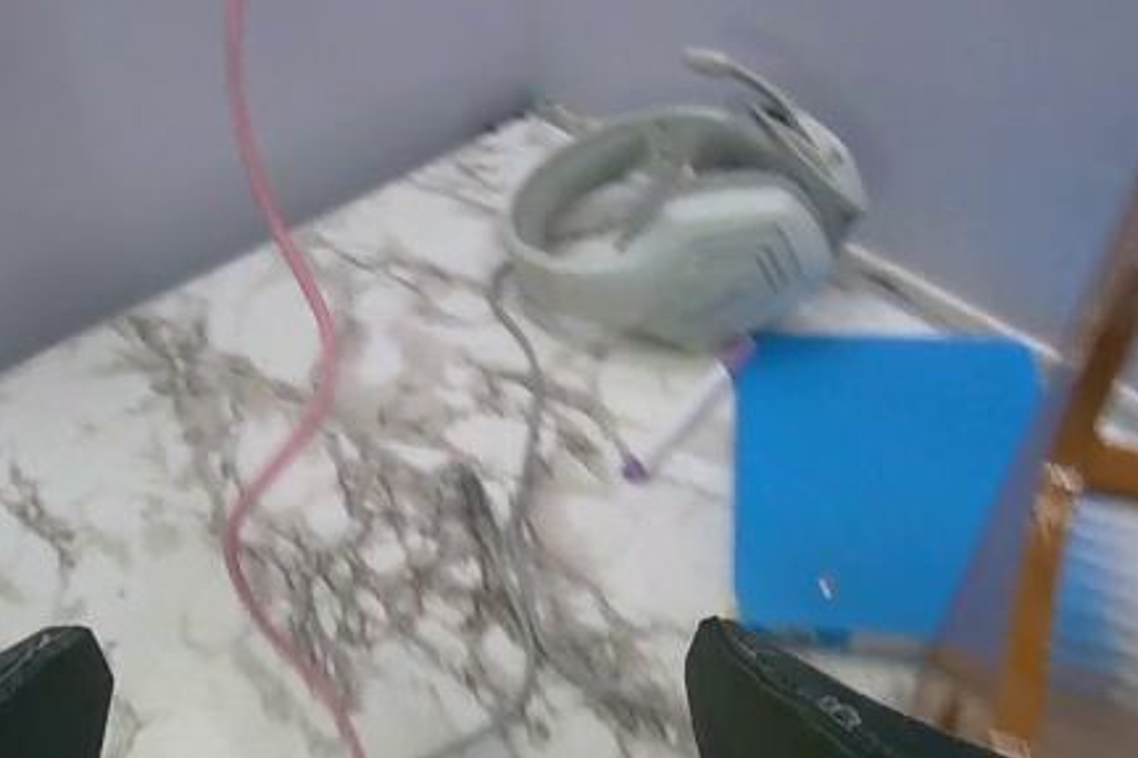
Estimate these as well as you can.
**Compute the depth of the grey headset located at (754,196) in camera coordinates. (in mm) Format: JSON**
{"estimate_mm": 546}

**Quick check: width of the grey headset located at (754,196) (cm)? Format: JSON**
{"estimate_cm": 17.9}

